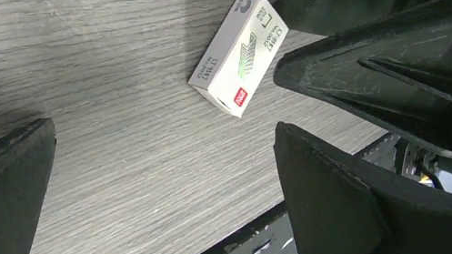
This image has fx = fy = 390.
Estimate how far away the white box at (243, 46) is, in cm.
19.3
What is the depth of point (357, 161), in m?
0.098
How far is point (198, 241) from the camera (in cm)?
23.2
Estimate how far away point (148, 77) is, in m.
0.179
